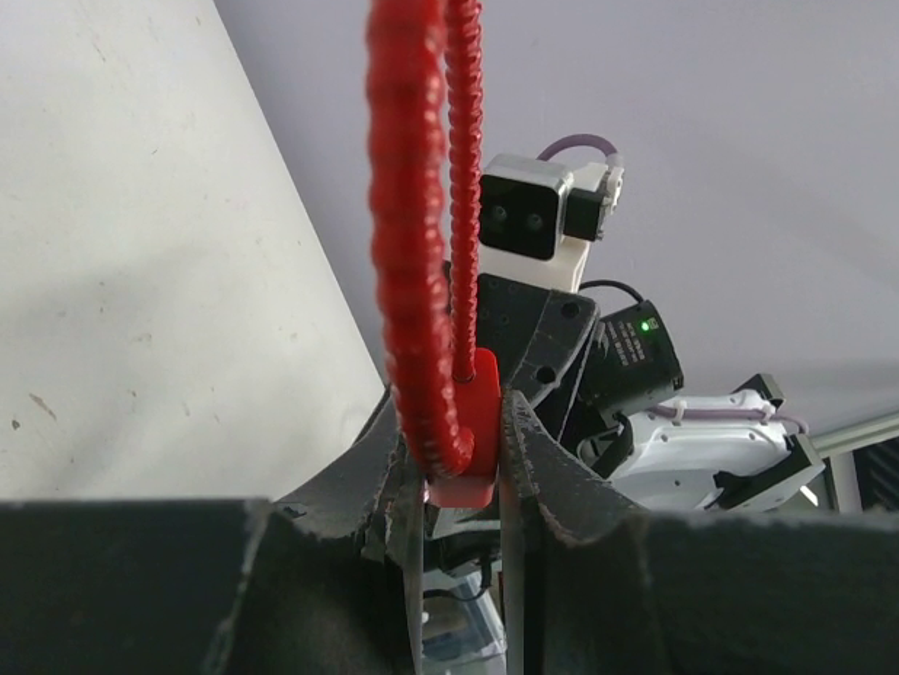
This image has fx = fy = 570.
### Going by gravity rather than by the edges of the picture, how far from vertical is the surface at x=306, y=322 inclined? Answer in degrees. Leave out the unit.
90

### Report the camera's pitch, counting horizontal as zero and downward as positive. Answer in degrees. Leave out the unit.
8

